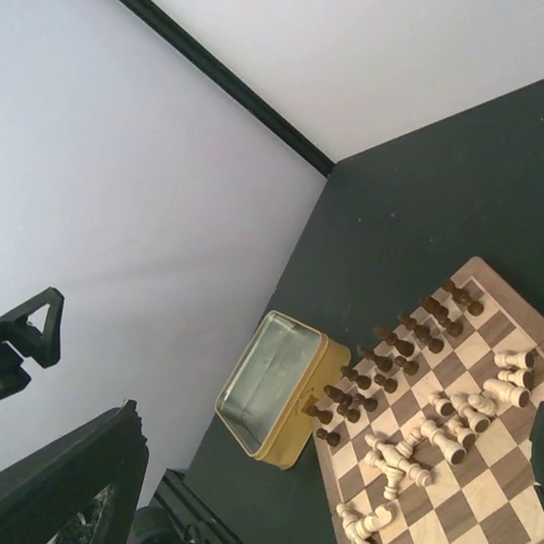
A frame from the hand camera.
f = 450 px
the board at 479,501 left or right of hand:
right
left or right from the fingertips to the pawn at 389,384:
right
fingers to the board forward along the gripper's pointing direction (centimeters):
16.9
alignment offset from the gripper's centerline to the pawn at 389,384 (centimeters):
right by 6.1, down by 24.9
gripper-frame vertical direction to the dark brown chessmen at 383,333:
down
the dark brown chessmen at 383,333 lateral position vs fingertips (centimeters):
right by 5.3
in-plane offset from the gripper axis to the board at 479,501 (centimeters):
right by 11.9, down by 24.8
